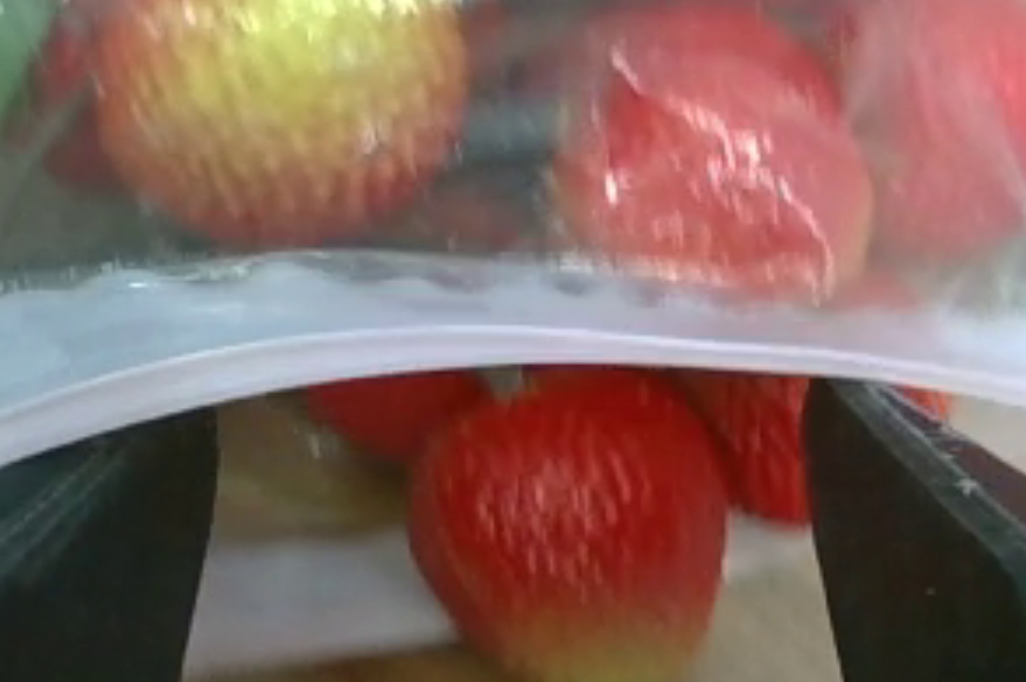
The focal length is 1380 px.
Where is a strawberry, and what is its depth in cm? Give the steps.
Pixel: (572, 543)
Edges: (411, 540), (726, 540)
Apparent size = 726 − 411 = 315 px
Real size ≈ 3.8 cm
Depth = focal length × real size / apparent size = 1380 × 3.8 / 315 = 16.6 cm
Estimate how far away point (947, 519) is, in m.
0.10
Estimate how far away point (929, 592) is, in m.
0.10
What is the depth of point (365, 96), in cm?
14.0
